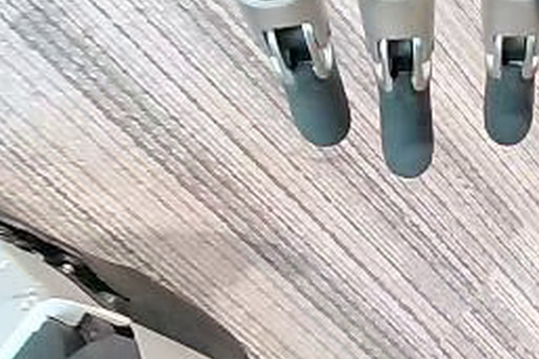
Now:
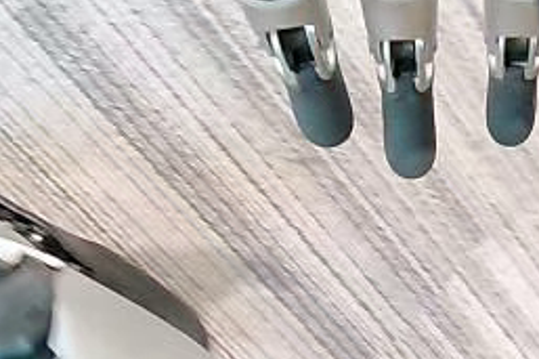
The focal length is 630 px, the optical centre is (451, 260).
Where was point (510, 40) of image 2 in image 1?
on the gripper
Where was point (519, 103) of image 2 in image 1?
on the gripper
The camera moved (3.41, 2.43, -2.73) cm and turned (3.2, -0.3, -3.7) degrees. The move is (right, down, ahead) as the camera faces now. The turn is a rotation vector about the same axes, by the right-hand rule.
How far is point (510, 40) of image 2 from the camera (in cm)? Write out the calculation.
Same point in image 1: it moves with the camera, so can't triangulate
Depth by eye ≈ 14.1 cm
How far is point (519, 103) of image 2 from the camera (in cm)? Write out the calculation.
Same point in image 1: it moves with the camera, so can't triangulate
Depth by eye ≈ 16.3 cm
